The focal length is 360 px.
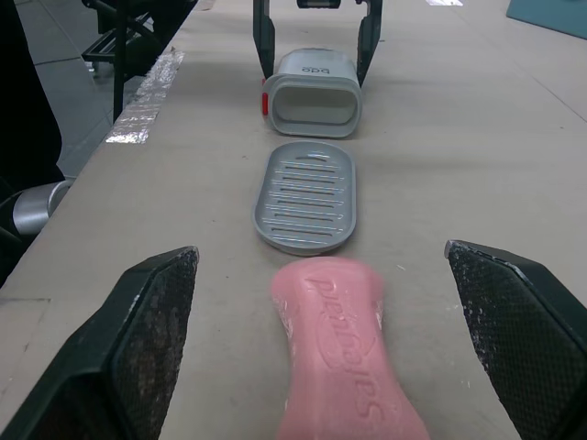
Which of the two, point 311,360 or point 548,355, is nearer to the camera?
point 548,355

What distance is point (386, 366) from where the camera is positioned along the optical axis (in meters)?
0.12

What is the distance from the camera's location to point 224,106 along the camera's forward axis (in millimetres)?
303

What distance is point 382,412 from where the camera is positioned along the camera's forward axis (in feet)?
0.36

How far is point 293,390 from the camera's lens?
0.392 ft

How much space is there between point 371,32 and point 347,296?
22.2 centimetres

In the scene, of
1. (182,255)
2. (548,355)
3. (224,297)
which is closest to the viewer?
(548,355)

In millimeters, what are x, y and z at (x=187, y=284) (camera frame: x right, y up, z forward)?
(-28, -16, 93)

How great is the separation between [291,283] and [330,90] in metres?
0.15

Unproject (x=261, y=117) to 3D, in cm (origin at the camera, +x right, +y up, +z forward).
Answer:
(-2.8, 8.4, 29.4)

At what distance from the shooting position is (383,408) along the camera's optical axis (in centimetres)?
11.1

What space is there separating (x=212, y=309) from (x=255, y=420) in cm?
5.1

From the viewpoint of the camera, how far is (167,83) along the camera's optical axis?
326mm

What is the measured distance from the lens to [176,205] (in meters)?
0.21

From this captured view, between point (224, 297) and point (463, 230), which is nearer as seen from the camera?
point (224, 297)

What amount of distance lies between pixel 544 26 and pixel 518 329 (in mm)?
598

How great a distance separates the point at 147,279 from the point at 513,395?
0.254 ft

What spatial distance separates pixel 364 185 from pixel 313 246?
6.4 cm

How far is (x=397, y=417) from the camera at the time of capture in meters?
0.11

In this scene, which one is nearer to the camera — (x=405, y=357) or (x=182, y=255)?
(x=182, y=255)

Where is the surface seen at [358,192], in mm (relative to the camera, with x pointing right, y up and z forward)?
(38, 18, 223)

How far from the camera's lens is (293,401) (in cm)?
11.6

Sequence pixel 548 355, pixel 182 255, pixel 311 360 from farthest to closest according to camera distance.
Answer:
1. pixel 311 360
2. pixel 182 255
3. pixel 548 355
